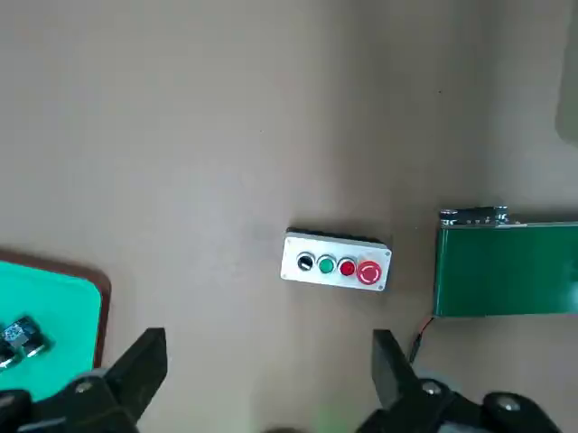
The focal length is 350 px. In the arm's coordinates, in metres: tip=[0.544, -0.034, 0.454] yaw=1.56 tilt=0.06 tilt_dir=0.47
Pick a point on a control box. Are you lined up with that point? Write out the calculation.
Control box: at (336, 263)
Where the gripper would land: (282, 203)
Offset right in the picture ≈ 0.084 m
Offset up in the picture ≈ -0.087 m
Picture right, in the arm's axes = (cos(yaw), sin(yaw)) = (cos(1.56), sin(1.56)) = (0.011, 1.000)
Picture up, in the arm's axes = (-sin(yaw), cos(yaw)) = (-1.000, 0.011)
Move = offset right · picture right + offset up · picture up = 0.084 · (0.011, 1.000) + (-0.087) · (-1.000, 0.011) = (0.088, 0.083) m
Target = tip + move = (0.544, -0.034) + (0.088, 0.083) = (0.632, 0.049) m
Distance to move = √(0.088² + 0.083²) = 0.121 m
Lined up (within 0.02 m)? 0.121 ≥ 0.02, so no
